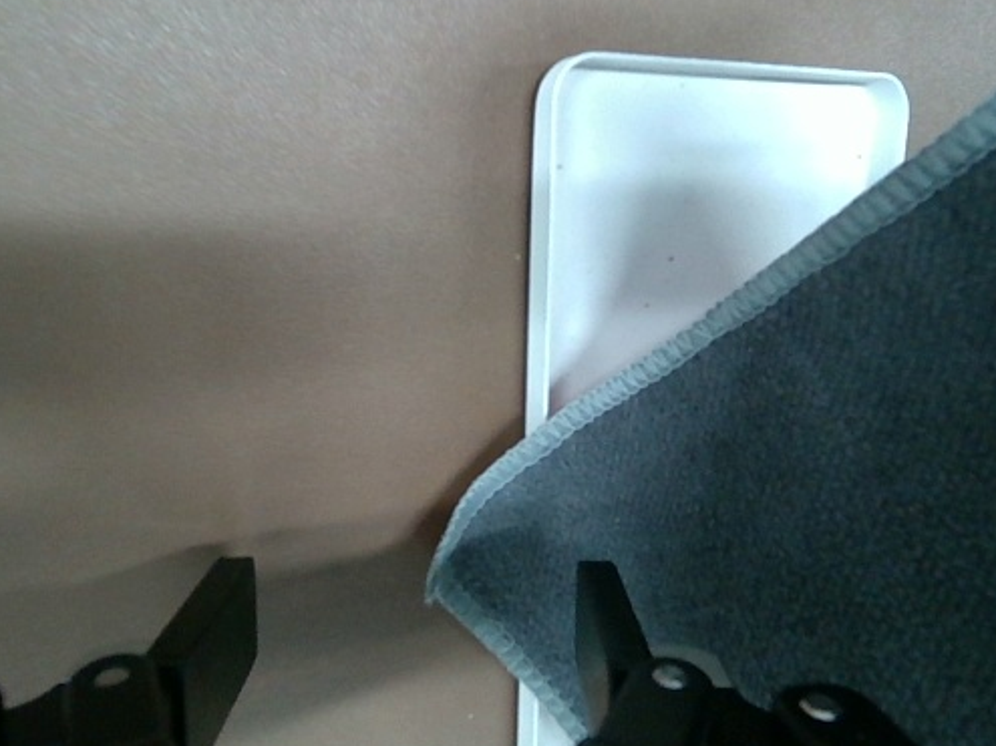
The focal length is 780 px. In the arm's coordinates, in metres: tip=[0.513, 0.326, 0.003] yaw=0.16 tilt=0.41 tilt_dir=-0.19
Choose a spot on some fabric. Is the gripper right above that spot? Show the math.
Fabric: pixel (842, 485)
Going straight down, the gripper lands at: (403, 571)
Gap right in the image ≈ 0.054 m
Gap up in the image ≈ 0.039 m
Image right, in the arm's axes = (cos(yaw), sin(yaw)) = (cos(0.16), sin(0.16)) = (0.987, 0.159)
Image up, in the arm's axes = (-sin(yaw), cos(yaw)) = (-0.159, 0.987)
Move = gap right × image right + gap up × image up = 0.054 × (0.987, 0.159) + 0.039 × (-0.159, 0.987) = (0.047, 0.047) m
Target = tip + move = (0.513, 0.326) + (0.047, 0.047) = (0.560, 0.373) m
Length of the move = √(0.047² + 0.047²) = 0.066 m
Lined up (within 0.02 m)? 0.066 ≥ 0.02, so no
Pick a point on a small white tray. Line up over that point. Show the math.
Small white tray: pixel (685, 169)
Going straight down, the gripper lands at: (403, 571)
Gap right in the image ≈ 0.074 m
Gap up in the image ≈ 0.084 m
Image right, in the arm's axes = (cos(yaw), sin(yaw)) = (cos(0.16), sin(0.16)) = (0.987, 0.159)
Image up, in the arm's axes = (-sin(yaw), cos(yaw)) = (-0.159, 0.987)
Move = gap right × image right + gap up × image up = 0.074 × (0.987, 0.159) + 0.084 × (-0.159, 0.987) = (0.060, 0.095) m
Target = tip + move = (0.513, 0.326) + (0.060, 0.095) = (0.573, 0.421) m
Length of the move = √(0.060² + 0.095²) = 0.112 m
Lined up to begin with (within 0.02 m)? 0.112 ≥ 0.02, so no
